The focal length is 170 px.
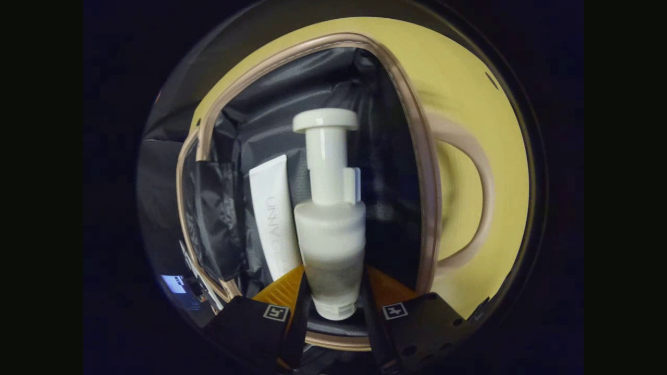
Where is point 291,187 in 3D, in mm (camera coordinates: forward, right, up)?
(171, -41, 18)

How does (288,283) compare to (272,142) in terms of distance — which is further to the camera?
(272,142)

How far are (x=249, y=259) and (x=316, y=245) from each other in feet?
0.64

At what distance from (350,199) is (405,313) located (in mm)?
71

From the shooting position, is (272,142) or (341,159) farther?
(272,142)

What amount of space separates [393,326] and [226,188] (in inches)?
9.27

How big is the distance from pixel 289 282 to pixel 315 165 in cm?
8.6

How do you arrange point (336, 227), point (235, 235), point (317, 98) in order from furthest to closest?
point (235, 235) > point (317, 98) > point (336, 227)

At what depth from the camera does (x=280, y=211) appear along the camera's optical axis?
0.559ft

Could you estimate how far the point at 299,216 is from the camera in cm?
8.5

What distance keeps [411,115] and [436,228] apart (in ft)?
0.24

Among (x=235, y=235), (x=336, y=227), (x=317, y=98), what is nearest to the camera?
(x=336, y=227)

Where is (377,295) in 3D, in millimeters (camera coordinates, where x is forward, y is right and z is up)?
(81, 26, -59)

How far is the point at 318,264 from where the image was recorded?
3.53 inches

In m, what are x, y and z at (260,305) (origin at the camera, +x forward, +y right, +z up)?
(0.066, -0.036, -0.059)

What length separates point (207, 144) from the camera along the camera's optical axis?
0.17 m

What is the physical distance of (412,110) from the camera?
0.07 meters

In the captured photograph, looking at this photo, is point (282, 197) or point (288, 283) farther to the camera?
point (282, 197)

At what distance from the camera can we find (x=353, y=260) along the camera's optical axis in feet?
0.29

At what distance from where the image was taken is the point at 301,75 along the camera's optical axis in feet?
0.38

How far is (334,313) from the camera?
104 mm

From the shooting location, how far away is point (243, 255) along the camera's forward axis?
224mm
